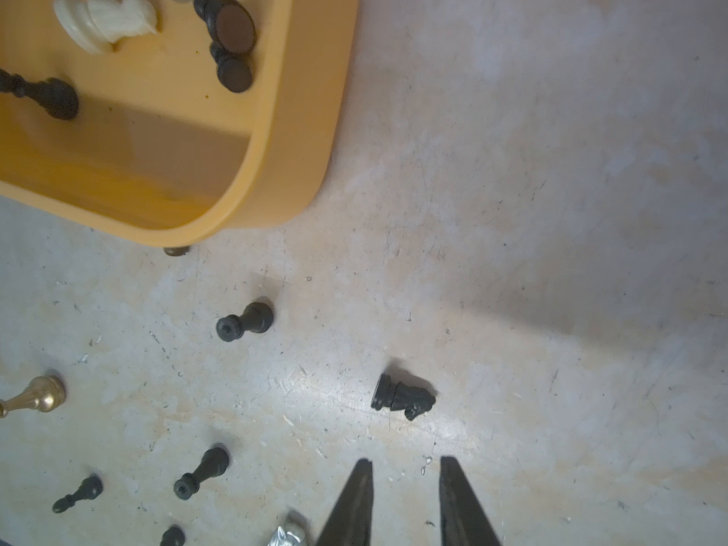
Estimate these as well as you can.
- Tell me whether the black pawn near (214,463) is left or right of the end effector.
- Left
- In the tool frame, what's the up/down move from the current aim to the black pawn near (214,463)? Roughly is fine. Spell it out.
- Nine centimetres down
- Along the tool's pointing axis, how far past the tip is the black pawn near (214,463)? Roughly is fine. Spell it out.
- Six centimetres
